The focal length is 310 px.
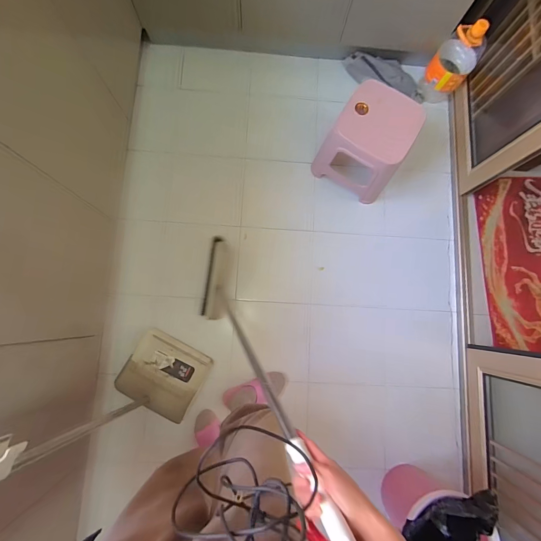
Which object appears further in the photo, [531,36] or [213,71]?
[213,71]

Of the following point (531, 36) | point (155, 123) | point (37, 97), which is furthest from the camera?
point (155, 123)

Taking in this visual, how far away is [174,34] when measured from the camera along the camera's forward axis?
1277 millimetres

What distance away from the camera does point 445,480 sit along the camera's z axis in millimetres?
1107

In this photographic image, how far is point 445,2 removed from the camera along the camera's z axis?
43.81 inches

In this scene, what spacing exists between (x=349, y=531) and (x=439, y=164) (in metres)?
1.30

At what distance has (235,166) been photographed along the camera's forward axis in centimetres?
127.0

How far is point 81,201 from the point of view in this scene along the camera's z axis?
90.9 centimetres

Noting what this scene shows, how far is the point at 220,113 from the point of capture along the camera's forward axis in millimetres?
1306

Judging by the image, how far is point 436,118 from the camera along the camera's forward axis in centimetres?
133.8

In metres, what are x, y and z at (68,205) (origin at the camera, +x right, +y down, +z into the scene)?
(-0.571, -0.182, 0.871)

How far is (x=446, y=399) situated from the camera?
118.3cm

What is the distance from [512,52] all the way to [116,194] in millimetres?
1498

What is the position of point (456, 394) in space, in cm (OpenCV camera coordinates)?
(70.5, 46.8, 117.0)

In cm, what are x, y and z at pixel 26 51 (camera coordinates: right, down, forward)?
(-58.1, -52.2, 73.5)

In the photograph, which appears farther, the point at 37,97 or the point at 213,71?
the point at 213,71

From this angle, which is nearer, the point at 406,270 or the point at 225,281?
the point at 225,281

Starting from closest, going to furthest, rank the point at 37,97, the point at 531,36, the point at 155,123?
the point at 37,97
the point at 531,36
the point at 155,123

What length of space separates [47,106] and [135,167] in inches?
14.89

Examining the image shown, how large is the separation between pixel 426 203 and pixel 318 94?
2.189ft

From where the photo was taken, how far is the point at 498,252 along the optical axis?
4.013 feet

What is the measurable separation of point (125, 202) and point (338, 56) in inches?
42.85

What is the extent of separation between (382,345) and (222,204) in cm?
88.9
